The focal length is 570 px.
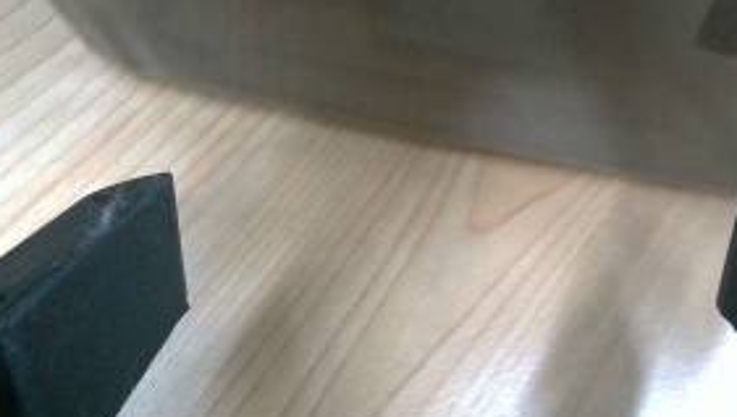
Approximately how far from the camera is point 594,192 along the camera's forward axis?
0.128 m

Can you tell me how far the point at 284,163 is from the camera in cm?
13.0

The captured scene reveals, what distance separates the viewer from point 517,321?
11.6 centimetres

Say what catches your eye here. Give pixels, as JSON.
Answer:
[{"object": "box", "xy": [473, 11]}]

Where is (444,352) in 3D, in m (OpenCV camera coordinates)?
(0.015, 0.028, 0.114)

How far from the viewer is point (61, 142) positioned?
0.434 ft

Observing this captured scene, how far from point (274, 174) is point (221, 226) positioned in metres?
0.016

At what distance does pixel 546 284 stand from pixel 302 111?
0.224 ft

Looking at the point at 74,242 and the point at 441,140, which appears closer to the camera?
the point at 74,242

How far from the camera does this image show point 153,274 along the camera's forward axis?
80 millimetres

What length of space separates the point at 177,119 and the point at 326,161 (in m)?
0.037

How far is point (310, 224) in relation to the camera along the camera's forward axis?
124mm

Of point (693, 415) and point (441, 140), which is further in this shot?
point (441, 140)

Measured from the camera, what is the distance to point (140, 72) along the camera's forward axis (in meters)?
0.141

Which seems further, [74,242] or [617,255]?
[617,255]

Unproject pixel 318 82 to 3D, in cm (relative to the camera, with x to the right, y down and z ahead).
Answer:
(-1.2, -3.0, 13.4)

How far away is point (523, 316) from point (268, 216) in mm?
58

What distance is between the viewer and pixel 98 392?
7.0 centimetres
